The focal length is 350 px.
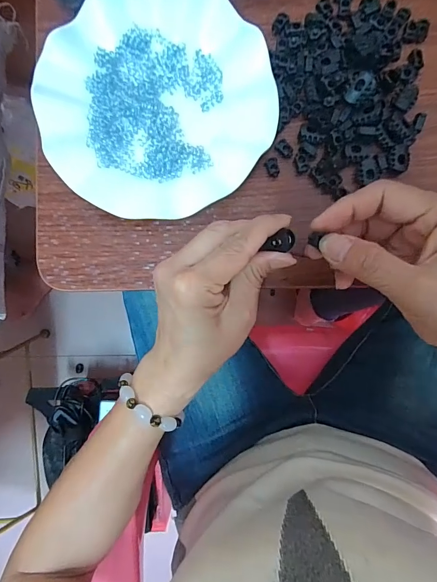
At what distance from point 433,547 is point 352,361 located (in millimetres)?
246

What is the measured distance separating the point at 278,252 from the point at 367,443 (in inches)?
11.16

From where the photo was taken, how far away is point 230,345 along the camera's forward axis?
9.17 inches

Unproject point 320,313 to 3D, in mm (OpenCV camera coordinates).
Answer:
(204, 47, 712)

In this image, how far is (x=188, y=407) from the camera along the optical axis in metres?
0.394

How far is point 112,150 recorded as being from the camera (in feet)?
0.935

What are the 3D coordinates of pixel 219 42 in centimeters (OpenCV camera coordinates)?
(0.0, -19.8, 29.1)

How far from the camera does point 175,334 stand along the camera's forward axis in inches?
8.73

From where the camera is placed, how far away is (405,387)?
40.1cm

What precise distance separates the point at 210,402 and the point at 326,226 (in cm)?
25.5

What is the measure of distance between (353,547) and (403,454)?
229 millimetres

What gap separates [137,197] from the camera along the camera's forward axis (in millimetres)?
277

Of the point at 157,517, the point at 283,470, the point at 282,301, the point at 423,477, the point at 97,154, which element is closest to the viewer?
the point at 97,154

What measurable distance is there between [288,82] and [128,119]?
134 millimetres

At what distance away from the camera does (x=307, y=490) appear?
27.1 cm

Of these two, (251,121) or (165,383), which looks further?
(251,121)

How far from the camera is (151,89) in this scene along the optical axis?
29.2 cm

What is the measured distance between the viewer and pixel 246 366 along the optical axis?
42.9cm

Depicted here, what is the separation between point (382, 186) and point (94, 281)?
223 mm

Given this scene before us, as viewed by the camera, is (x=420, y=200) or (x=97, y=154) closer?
(x=420, y=200)

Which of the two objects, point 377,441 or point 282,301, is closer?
point 377,441

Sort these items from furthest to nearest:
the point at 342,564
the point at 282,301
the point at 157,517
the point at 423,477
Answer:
the point at 282,301 > the point at 157,517 > the point at 423,477 > the point at 342,564

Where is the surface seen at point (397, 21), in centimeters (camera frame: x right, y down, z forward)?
(14.4, -21.7, 30.3)
